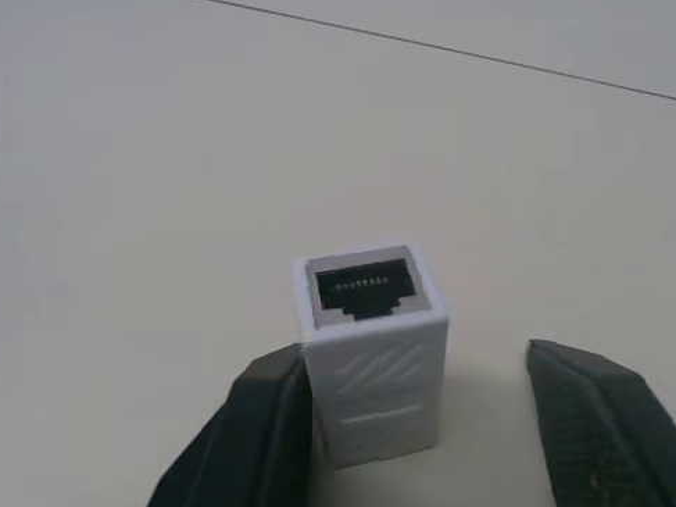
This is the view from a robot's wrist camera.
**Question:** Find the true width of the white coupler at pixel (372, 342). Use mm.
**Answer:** ~20 millimetres

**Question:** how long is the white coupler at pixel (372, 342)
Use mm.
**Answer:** ~35 millimetres

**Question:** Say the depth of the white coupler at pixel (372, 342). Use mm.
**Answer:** ~78 millimetres

